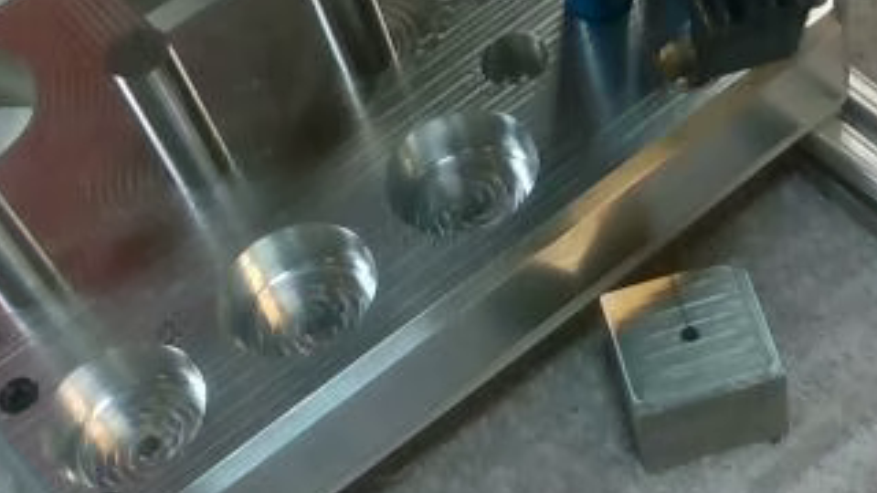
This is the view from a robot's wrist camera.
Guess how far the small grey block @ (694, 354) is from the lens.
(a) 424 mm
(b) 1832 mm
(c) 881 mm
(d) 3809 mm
(a) 424 mm

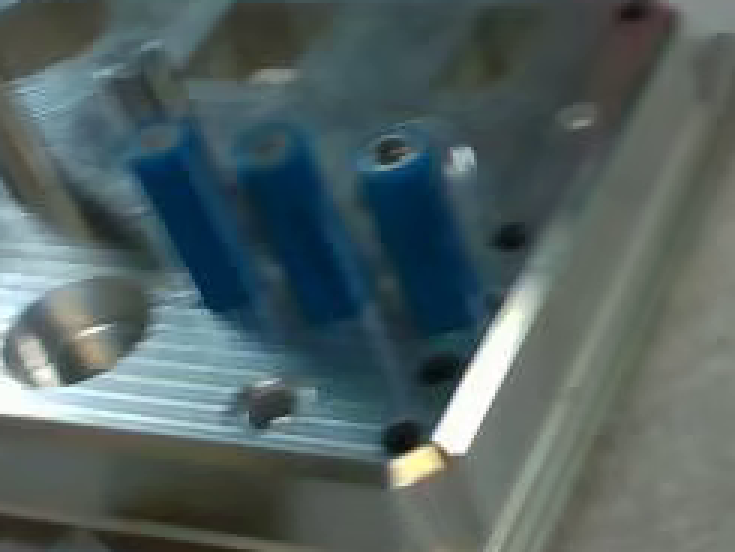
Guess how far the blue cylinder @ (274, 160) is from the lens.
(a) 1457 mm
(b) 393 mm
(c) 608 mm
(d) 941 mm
(b) 393 mm

